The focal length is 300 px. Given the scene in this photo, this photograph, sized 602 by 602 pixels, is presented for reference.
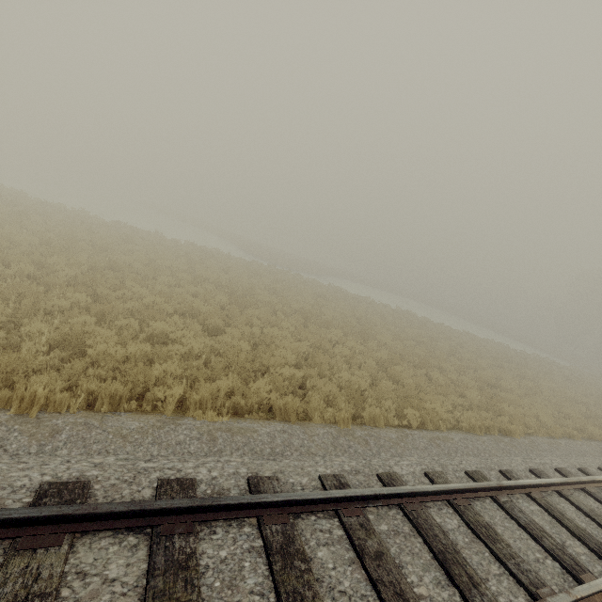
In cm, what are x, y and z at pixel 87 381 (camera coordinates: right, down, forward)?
(-383, 144, 541)

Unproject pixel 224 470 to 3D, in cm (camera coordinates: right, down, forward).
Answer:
(-100, 223, 395)

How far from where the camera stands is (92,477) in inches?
129

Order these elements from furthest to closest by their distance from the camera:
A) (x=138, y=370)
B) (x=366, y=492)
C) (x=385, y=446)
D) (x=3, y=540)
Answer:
1. (x=385, y=446)
2. (x=138, y=370)
3. (x=366, y=492)
4. (x=3, y=540)

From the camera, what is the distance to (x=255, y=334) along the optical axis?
10.2 meters

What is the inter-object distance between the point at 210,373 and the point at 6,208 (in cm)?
1622

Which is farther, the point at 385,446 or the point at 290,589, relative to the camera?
the point at 385,446

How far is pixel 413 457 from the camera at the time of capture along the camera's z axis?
585cm

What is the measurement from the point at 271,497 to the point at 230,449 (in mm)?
1267

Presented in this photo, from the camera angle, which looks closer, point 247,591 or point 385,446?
point 247,591

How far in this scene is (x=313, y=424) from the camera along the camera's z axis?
6.19m

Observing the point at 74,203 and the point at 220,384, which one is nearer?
the point at 220,384

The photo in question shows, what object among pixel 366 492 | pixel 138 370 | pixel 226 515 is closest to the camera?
pixel 226 515

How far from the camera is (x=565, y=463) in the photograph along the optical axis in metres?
7.70

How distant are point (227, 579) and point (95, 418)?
2926 mm

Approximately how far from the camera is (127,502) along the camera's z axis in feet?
9.53

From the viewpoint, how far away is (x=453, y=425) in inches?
360

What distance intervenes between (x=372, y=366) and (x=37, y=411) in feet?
28.9

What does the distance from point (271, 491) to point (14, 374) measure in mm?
4350

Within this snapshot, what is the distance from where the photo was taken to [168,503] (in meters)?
3.03
